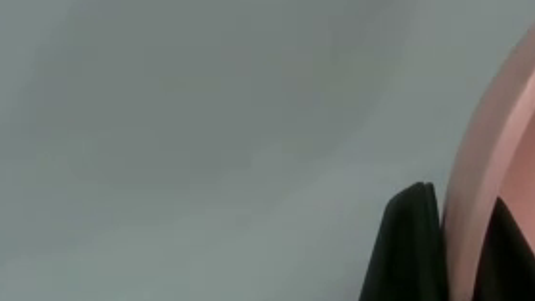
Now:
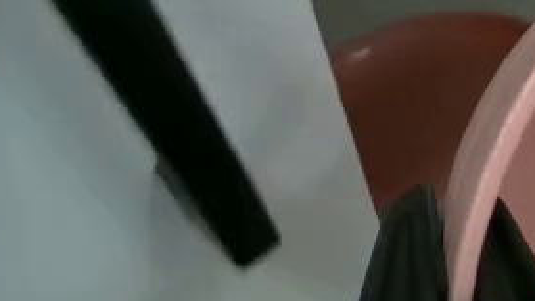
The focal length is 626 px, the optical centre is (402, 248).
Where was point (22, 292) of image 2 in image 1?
out of view
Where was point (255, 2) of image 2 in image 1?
out of view
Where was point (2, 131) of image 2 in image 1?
out of view
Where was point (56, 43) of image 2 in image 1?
out of view
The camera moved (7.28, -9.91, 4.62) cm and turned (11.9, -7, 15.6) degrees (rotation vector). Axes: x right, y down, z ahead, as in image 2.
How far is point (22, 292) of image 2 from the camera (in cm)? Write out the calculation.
Same point in image 1: out of view, so can't triangulate
Depth ≈ 12.8 cm
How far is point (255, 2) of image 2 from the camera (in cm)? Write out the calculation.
Same point in image 1: out of view, so can't triangulate
Depth ≈ 13.0 cm
